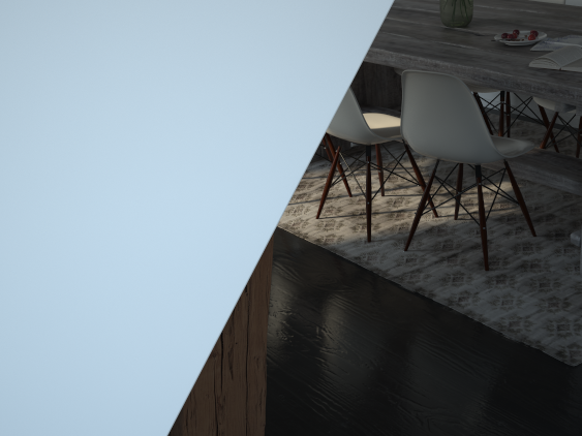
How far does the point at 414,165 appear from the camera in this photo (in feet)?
13.3

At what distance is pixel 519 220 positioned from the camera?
13.2 ft

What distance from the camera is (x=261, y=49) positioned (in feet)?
2.11

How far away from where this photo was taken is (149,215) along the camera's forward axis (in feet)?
2.05

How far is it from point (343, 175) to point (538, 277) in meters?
1.26

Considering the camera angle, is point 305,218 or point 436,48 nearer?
point 436,48

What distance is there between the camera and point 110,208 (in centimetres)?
61

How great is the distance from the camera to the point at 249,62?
2.10ft

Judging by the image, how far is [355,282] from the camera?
3613 mm

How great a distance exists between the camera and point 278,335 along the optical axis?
3274 millimetres

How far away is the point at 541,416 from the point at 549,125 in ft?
6.66

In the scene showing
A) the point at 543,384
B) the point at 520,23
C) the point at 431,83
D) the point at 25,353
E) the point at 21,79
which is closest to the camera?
the point at 21,79

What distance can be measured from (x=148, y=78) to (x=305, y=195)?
12.9ft

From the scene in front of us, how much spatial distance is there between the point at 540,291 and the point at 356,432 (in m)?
1.08

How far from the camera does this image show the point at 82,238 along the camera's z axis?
60 cm

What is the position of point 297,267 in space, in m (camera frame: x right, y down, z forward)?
(0.03, 0.20, 3.80)

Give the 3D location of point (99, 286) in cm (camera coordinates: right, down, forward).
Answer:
(-13, 5, 62)

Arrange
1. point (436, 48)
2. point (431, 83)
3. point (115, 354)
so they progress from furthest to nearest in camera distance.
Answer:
point (436, 48)
point (431, 83)
point (115, 354)

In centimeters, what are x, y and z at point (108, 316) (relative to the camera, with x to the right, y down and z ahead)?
(-13, 7, 63)

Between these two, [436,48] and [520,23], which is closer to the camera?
[436,48]

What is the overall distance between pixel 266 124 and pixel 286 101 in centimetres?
2

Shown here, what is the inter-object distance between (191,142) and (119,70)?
0.23ft

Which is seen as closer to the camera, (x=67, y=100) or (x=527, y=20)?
(x=67, y=100)
